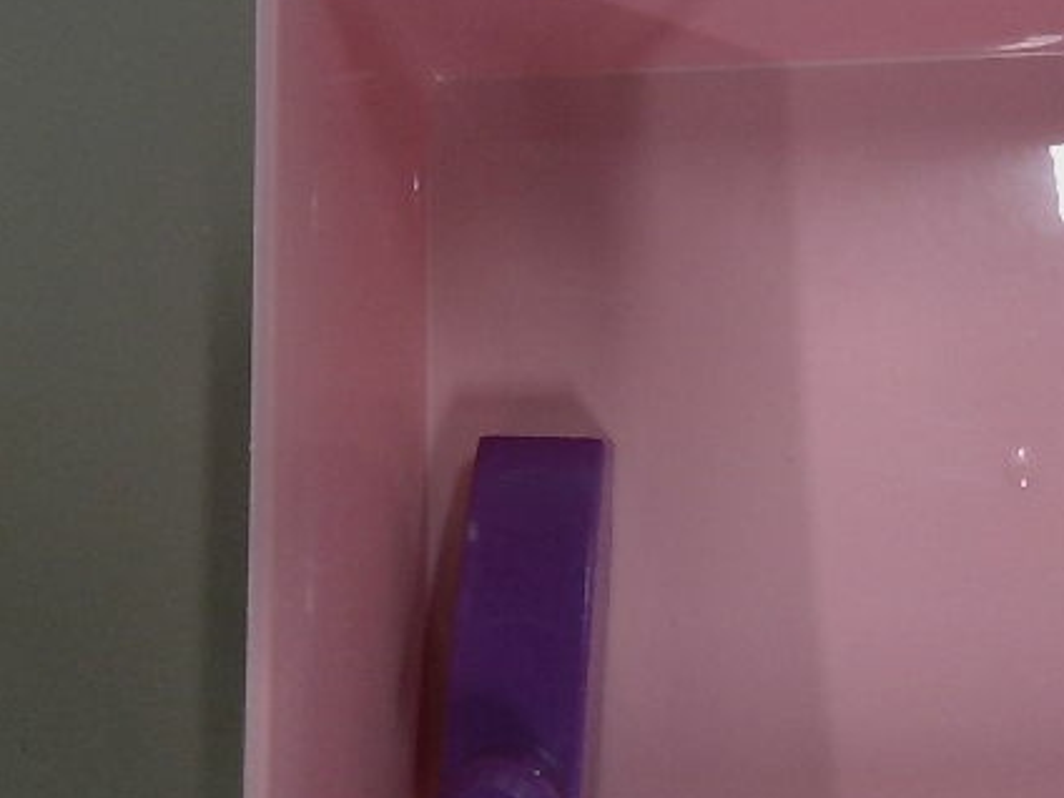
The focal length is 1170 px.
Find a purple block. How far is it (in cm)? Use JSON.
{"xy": [520, 691], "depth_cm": 25.7}
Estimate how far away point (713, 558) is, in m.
0.296
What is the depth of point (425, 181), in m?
0.316
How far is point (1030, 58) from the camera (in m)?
0.316
